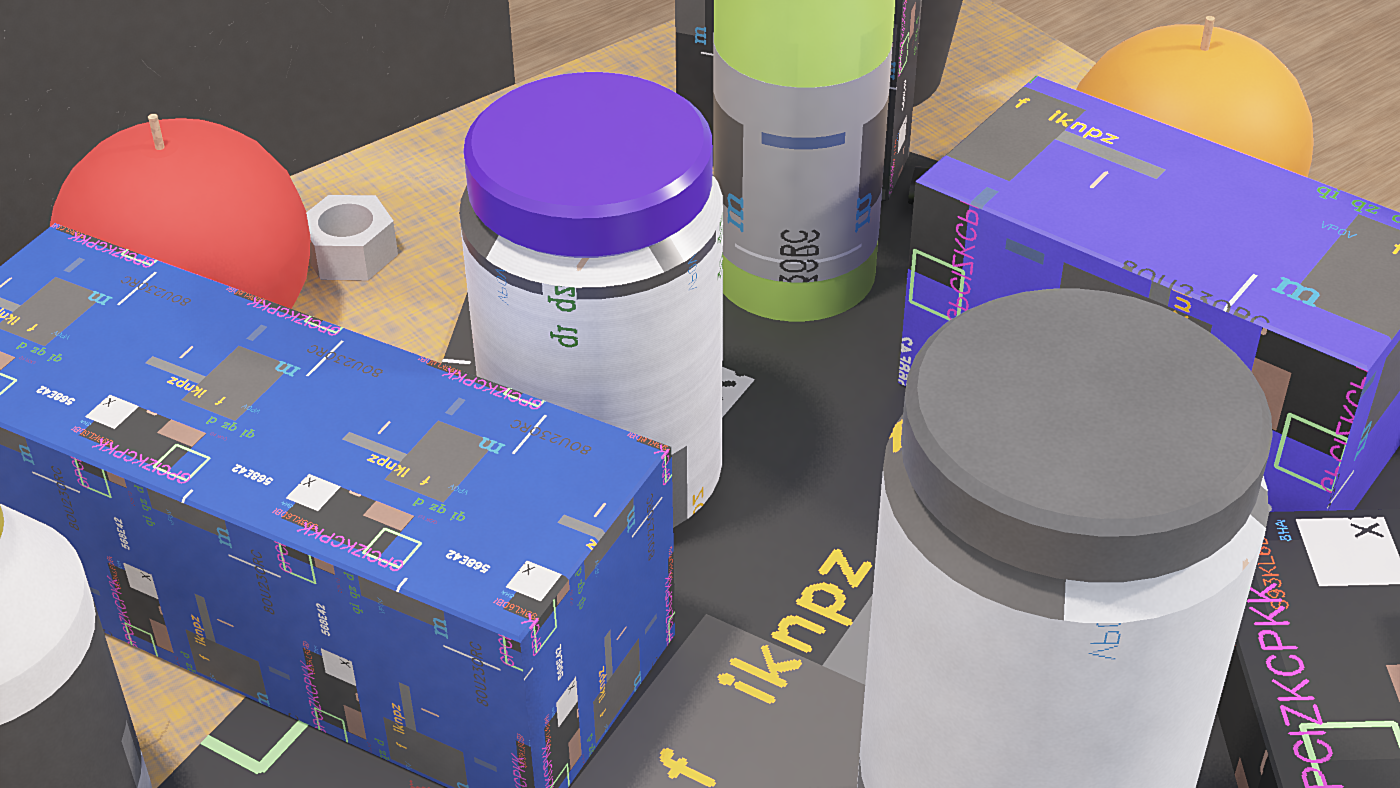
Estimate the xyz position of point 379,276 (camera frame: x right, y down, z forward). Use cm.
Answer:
(-9.9, -3.6, 60.6)

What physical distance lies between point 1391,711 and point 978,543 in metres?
0.168

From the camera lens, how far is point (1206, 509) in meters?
0.319

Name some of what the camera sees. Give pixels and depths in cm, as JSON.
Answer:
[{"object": "jar", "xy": [1062, 548], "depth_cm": 31.9}]

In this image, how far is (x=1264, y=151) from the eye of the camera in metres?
0.563

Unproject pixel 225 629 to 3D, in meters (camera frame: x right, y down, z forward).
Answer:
(-0.113, 0.056, 0.467)

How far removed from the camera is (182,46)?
3.118ft

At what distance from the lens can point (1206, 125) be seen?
560 millimetres

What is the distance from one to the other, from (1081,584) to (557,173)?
179 millimetres

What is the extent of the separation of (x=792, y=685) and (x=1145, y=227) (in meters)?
0.147

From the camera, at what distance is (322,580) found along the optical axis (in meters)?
0.432

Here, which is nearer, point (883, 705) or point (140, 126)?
point (883, 705)

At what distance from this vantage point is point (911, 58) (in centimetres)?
61.6

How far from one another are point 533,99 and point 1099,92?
0.189 meters

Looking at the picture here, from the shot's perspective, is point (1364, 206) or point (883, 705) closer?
point (883, 705)

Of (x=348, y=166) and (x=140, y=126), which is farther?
(x=348, y=166)

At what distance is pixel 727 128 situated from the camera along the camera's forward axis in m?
0.555

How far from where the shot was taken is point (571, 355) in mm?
469
